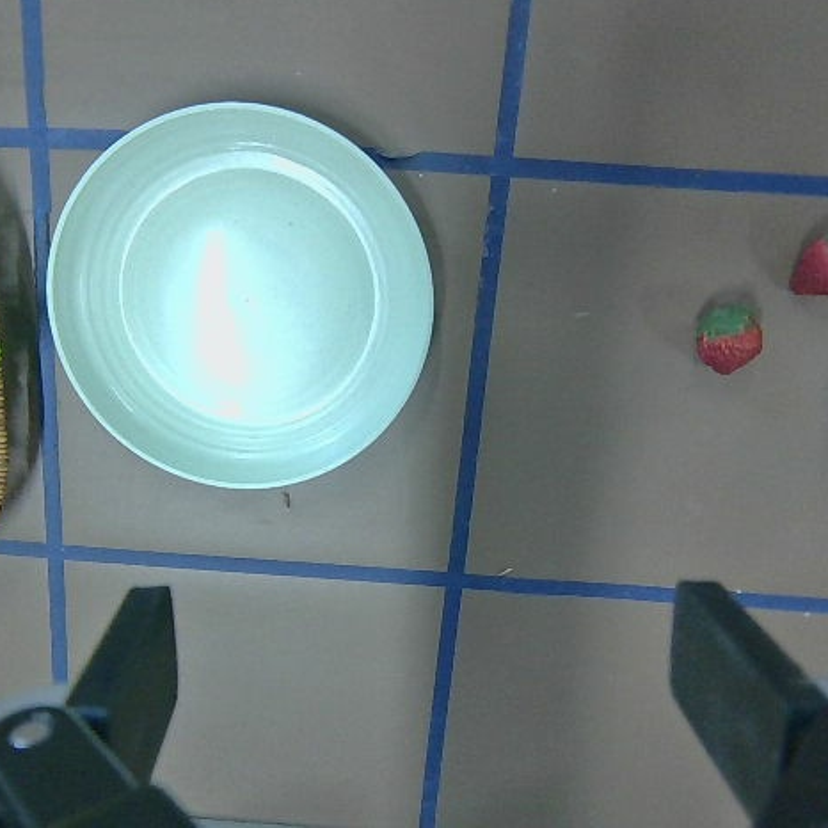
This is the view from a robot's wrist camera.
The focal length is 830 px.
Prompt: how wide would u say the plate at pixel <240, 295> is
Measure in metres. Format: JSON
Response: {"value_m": 0.197}

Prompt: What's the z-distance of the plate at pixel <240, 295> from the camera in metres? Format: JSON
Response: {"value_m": 0.441}

